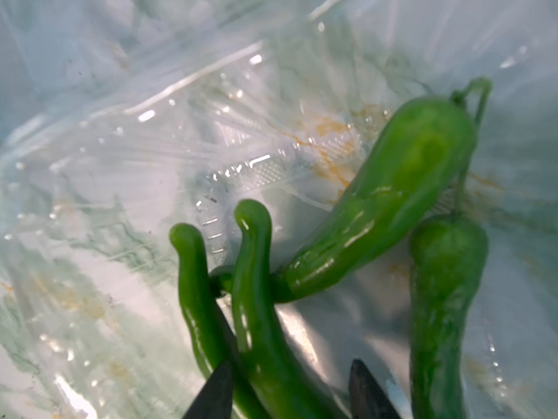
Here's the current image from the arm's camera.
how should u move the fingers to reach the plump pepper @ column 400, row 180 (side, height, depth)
Move 3.0 centimeters right, 6.3 centimeters up and 0.7 centimeters forward.
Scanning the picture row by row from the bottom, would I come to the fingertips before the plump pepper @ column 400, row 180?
Yes.
